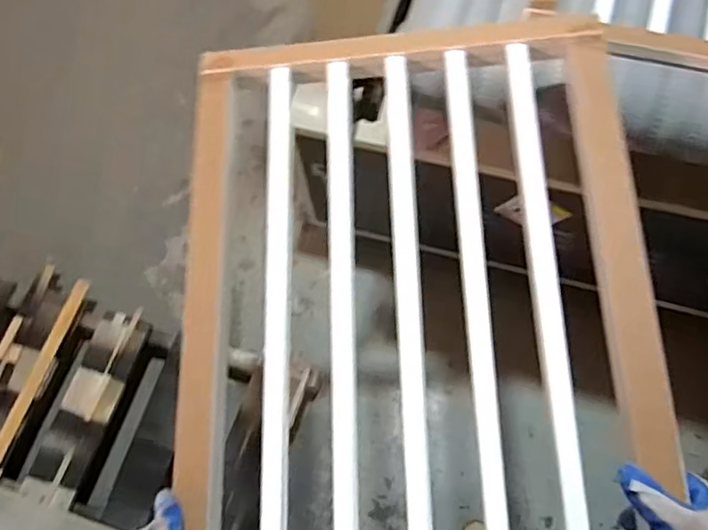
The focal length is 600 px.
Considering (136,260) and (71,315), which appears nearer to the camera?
(71,315)

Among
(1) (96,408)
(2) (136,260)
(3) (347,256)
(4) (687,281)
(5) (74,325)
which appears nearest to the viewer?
(3) (347,256)

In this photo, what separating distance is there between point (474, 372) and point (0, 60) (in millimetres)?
2359

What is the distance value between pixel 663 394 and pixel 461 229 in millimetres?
254

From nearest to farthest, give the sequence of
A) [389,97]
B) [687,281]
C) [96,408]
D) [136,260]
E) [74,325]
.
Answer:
[389,97], [687,281], [96,408], [74,325], [136,260]

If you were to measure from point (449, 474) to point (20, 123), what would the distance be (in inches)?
87.96

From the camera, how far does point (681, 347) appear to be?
166.9cm

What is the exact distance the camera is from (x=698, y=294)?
136.7 cm

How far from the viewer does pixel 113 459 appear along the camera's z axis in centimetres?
154.3

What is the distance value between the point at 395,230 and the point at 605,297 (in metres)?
0.225

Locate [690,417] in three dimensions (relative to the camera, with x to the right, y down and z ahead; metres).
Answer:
(0.947, 0.434, 1.667)

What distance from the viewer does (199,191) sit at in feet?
2.255

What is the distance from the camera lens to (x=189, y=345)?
611 millimetres

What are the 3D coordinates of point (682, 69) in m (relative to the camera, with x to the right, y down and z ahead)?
(0.412, -0.242, 0.786)

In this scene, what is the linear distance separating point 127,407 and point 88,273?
1.741 feet

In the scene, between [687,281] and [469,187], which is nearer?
[469,187]

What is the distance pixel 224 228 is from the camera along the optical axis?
0.667 meters

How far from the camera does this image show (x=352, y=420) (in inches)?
22.63

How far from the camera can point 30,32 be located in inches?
88.44

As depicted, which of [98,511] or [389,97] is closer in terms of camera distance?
[389,97]

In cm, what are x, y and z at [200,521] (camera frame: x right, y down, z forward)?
(-14.5, 24.4, 54.7)

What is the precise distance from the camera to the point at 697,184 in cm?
120.6

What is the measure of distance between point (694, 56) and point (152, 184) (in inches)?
62.95
